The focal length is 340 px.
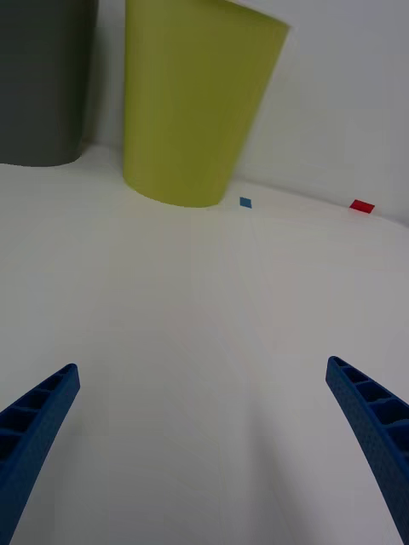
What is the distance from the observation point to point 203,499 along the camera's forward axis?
172 mm

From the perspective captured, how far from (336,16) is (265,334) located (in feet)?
1.565

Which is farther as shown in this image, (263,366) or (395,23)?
(395,23)

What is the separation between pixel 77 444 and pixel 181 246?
0.235 m

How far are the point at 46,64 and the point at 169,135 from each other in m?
0.162

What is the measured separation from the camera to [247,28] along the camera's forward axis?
33.3 centimetres

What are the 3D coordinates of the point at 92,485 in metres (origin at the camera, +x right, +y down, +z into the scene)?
(-0.055, 0.106, 0.165)

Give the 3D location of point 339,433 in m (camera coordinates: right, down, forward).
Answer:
(0.092, 0.109, 0.225)

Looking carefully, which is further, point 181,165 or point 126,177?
point 126,177

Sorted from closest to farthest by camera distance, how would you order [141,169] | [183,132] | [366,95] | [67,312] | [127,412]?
[127,412] → [67,312] → [183,132] → [141,169] → [366,95]

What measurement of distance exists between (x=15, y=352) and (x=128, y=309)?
86mm

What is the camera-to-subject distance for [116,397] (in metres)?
0.207

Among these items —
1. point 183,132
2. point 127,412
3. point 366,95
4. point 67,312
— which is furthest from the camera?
point 366,95

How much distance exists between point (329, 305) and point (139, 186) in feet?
0.945

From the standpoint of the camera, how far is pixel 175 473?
0.180 metres

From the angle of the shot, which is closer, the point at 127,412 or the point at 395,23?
the point at 127,412

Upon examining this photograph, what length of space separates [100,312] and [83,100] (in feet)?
1.161

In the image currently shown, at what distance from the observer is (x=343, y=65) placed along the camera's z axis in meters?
0.507

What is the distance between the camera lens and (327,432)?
0.732ft

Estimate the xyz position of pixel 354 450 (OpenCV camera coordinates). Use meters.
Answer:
(0.098, 0.116, 0.216)

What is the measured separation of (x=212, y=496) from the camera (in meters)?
0.175

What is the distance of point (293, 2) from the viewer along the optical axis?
1.519 ft

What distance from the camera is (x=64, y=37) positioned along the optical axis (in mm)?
379
